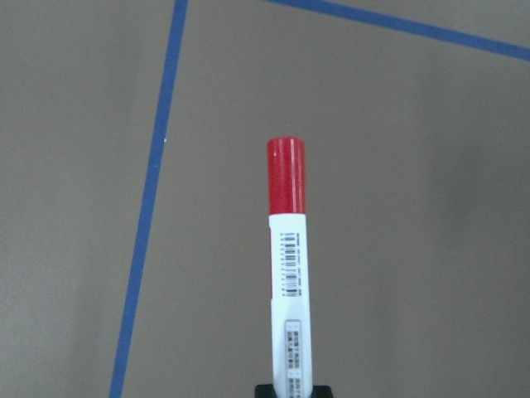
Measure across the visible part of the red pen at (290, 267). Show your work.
Physical size ~ 1.4 cm
Opposite edges: (270, 268), (308, 267)
Size in pixels = sqrt((308 - 270)**2 + (268 - 267)**2) = 38 px
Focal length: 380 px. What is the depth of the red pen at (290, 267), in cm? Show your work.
Distance from the camera = focal length * physical size / size in pixels = 380 * 1.4 / 38 = 14.0 cm
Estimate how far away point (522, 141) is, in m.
0.322
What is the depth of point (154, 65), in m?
0.305
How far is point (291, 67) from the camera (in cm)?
30.9
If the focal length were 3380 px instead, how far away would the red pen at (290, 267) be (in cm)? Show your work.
Distance from the camera = focal length * physical size / size in pixels = 3380 * 1.4 / 38 = 124.5 cm
